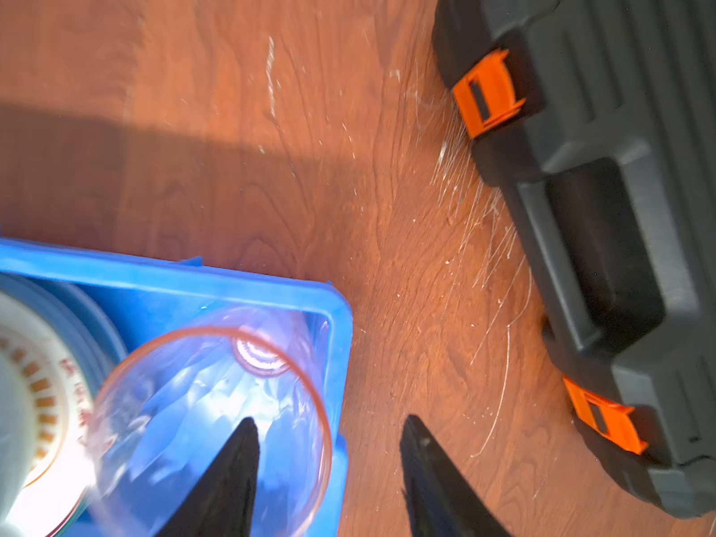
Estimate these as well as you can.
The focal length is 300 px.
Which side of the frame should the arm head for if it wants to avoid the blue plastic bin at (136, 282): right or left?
right

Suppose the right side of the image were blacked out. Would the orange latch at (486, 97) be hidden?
yes

